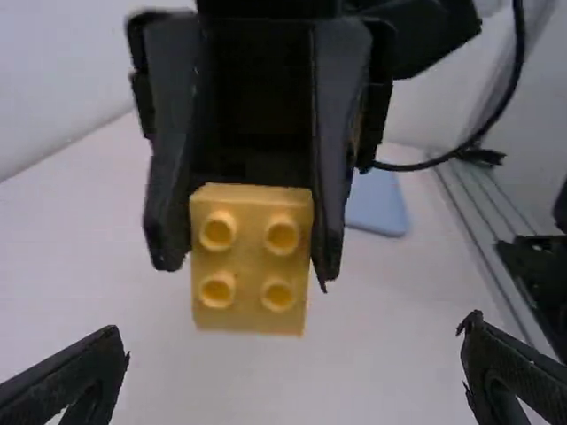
wrist view, fingers at the yellow brick, up or down?
up
how far sideways is the yellow brick from the tool tip
(in m) No need to be exact.
left by 0.01 m
Checking: how far is the yellow brick from my camera right now (m)? No need to be exact.
0.09 m
